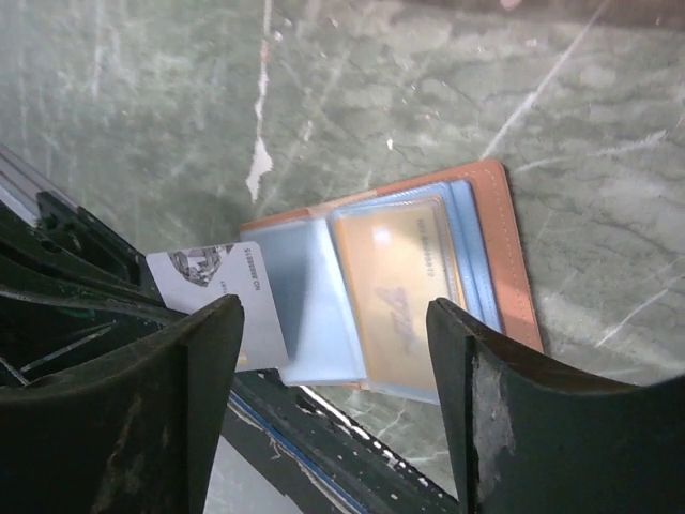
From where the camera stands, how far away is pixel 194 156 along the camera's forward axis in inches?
10.86

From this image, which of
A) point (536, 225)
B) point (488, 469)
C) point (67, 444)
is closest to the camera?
point (67, 444)

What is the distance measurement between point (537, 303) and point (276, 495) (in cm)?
27.2

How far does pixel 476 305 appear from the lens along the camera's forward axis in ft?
0.554

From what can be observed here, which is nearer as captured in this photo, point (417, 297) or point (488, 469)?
point (488, 469)

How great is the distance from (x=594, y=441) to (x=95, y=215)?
455mm

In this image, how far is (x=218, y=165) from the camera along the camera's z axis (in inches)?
10.35

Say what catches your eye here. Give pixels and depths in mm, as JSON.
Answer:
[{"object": "gold credit card", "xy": [396, 281], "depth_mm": 188}, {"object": "silver-grey credit card", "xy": [211, 286], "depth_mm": 207}]

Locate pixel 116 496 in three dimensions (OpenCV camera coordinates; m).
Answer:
(-0.041, 0.042, 0.072)

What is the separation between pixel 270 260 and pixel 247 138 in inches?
2.79

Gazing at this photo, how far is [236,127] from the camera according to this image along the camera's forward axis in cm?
24.3

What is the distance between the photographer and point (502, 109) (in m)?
0.151

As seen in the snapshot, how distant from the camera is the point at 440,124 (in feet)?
0.548

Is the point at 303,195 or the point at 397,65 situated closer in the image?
the point at 397,65

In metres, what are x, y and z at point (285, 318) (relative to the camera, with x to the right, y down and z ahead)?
(-0.037, 0.037, 0.239)

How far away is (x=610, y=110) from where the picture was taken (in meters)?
0.132

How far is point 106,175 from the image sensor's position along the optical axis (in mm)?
366

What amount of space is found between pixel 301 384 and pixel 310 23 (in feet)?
0.640
